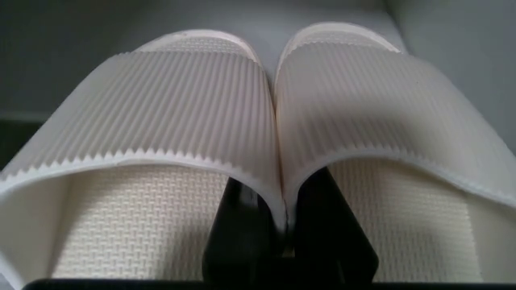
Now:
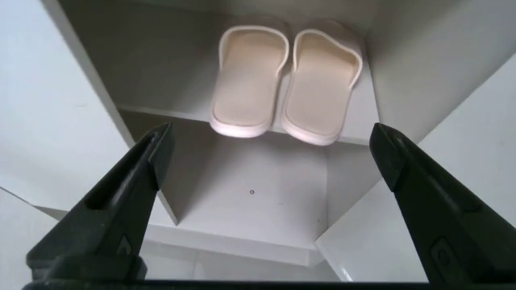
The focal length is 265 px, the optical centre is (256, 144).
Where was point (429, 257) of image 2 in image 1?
on the gripper
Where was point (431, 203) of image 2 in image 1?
on the gripper
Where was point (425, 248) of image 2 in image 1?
on the gripper
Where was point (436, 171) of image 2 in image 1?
on the gripper
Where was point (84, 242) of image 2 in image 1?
on the gripper
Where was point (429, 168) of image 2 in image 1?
on the gripper
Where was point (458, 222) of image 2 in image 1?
on the gripper
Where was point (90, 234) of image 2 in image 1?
on the gripper
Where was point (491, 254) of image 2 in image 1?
on the gripper
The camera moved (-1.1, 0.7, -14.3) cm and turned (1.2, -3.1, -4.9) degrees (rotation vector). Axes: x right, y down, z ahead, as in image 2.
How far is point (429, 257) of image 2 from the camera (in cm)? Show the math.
Same point in image 1: it moves with the camera, so can't triangulate
Depth by eye ~ 8.7 cm
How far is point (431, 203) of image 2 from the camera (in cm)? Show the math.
Same point in image 1: it moves with the camera, so can't triangulate
Depth by eye ~ 8.5 cm
